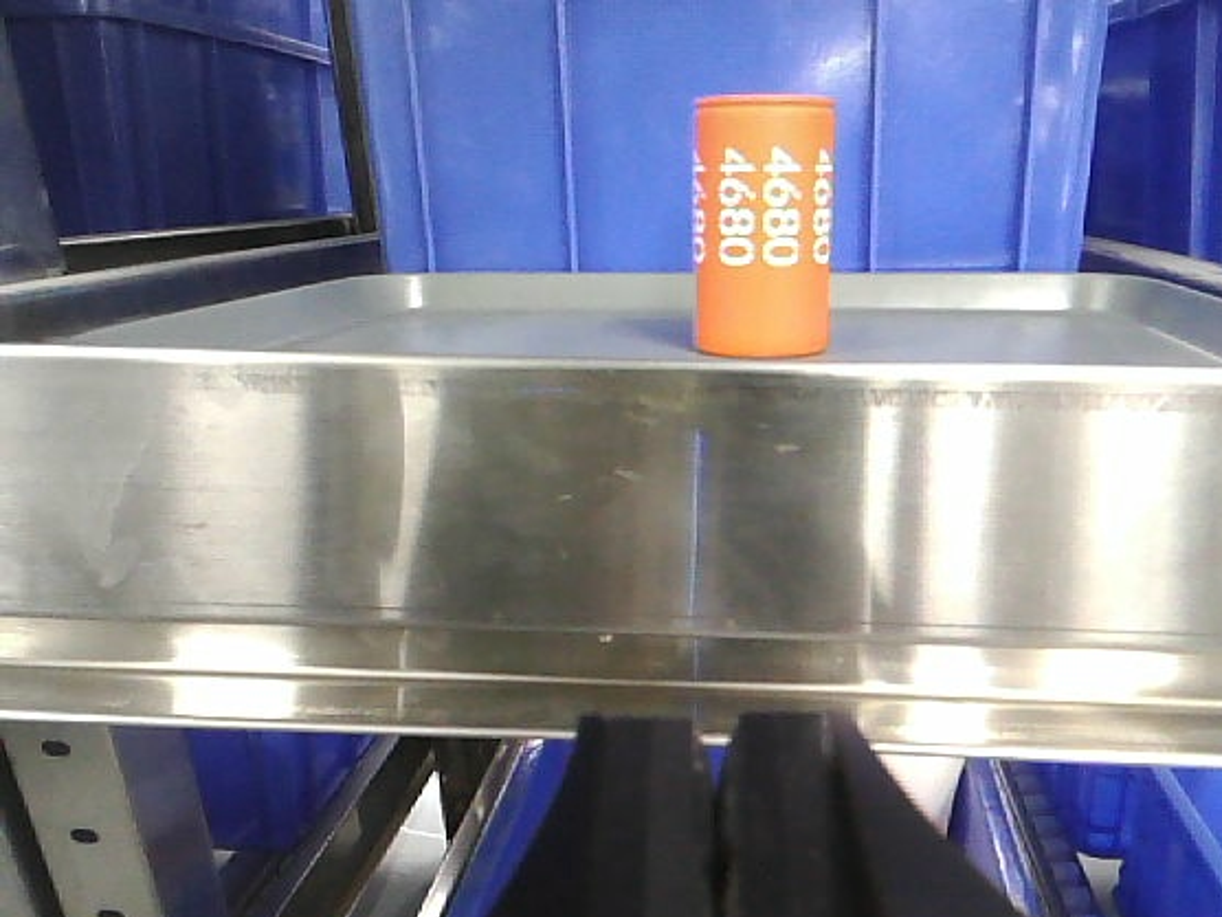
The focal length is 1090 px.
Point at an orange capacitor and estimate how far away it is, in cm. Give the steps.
Pixel: (763, 221)
Edges: (697, 226), (831, 226)
Apparent size = 831 − 697 = 134 px
True size ≈ 4.4 cm
Depth = focal length × true size ÷ apparent size = 1090 × 4.4 ÷ 134 = 35.8 cm
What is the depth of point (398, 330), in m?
0.449
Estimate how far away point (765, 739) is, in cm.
10.6
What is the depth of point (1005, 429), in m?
0.247
